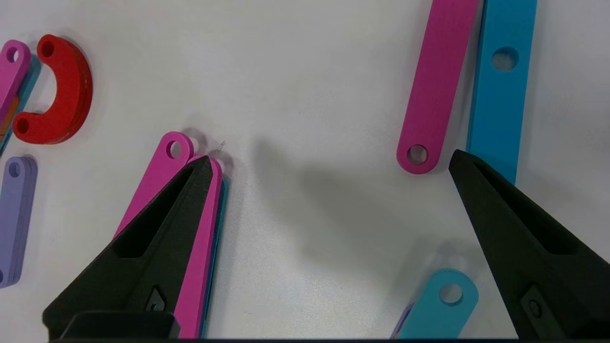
Depth reading at the surface at 280,225?
Options: 157 mm | 98 mm
-> 157 mm
How far back from the lens is the surface at 452,217?
Options: 610 mm | 1285 mm | 290 mm | 138 mm
-> 138 mm
how far away is the surface at 271,117 from the camera in this shot
Options: 158 mm | 87 mm
-> 158 mm
Judging from the image, how far is the surface at 452,217 from the surface at 271,117?
Options: 20 mm | 45 mm | 98 mm
-> 98 mm
